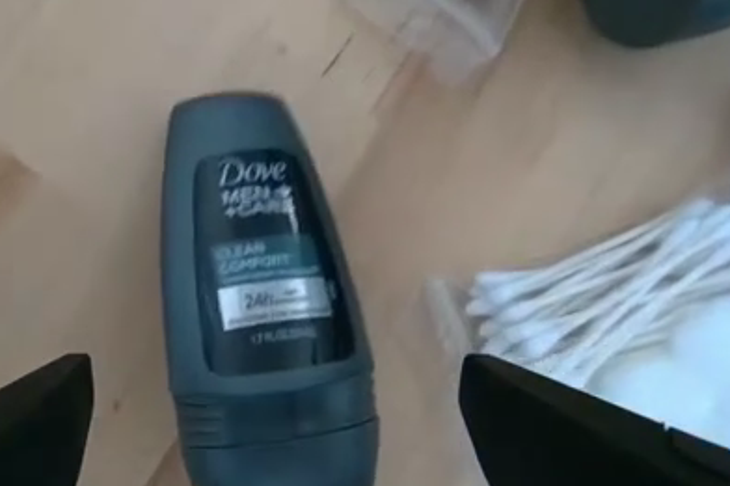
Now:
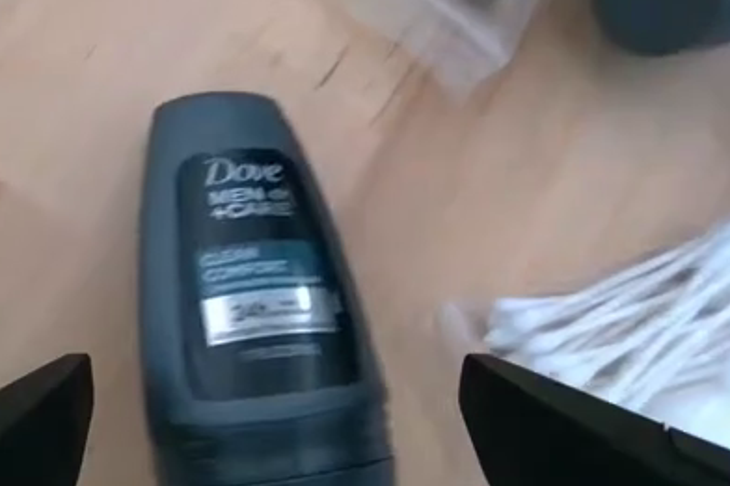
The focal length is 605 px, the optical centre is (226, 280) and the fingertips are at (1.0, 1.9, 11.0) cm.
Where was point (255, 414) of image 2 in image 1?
[261, 387]
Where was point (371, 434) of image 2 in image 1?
[359, 400]
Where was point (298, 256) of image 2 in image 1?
[300, 249]
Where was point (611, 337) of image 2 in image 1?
[577, 306]
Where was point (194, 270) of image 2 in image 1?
[210, 262]
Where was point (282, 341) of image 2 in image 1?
[285, 326]
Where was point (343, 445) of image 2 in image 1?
[335, 411]
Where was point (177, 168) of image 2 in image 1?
[194, 168]
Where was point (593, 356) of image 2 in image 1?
[559, 323]
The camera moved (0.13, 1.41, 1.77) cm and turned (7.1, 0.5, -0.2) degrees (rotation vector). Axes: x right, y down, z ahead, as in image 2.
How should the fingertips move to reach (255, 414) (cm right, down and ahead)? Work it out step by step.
In image 1: (261, 387)
Lens distortion: small
Without the rotation = (261, 387) rotated by (-7.1, -0.5, 0.2) degrees = (256, 467)
Parallax in y = 467 - 414 = 53 px
Pixels from centre = 467 - 280 = 187 px
Depth = (focal length * move down - pixels from centre * move ahead) / parallax = (605 * 1.41 - 187 * 1.77) / 53 = (853.05 - 330.99) / 53 = 522.06 / 53 = 9.9 cm
Right of the camera = (x - centre x) * depth / focal length = (255 - 226) * 9.9 / 605 = 0.5 cm
Down from the camera = (y - centre y) * depth / focal length = (414 - 280) * 9.9 / 605 = 2.2 cm
Offset = (right, down, depth) - fingertips = (0.5, 2.2, 9.9) - (1.0, 1.9, 11.0) = (-0.5, 0.3, -1.1) cm
Between the fingers? yes
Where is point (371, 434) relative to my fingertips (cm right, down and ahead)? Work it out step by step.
In image 1: (359, 400)
Lens distortion: small
Without the rotation = (359, 400) rotated by (-7.1, -0.5, 0.2) degrees = (357, 480)
Parallax in y = 480 - 434 = 46 px
Pixels from centre = 480 - 280 = 200 px
Depth = (focal length * move down - pixels from centre * move ahead) / parallax = (605 * 1.41 - 200 * 1.77) / 46 = (853.05 - 354) / 46 = 499.05 / 46 = 10.8 cm
Right of the camera = (x - centre x) * depth / focal length = (371 - 226) * 10.8 / 605 = 2.6 cm
Down from the camera = (y - centre y) * depth / focal length = (434 - 280) * 10.8 / 605 = 2.7 cm
Offset = (right, down, depth) - fingertips = (2.6, 2.7, 10.8) - (1.0, 1.9, 11.0) = (1.6, 0.8, -0.2) cm
Between the fingers? yes
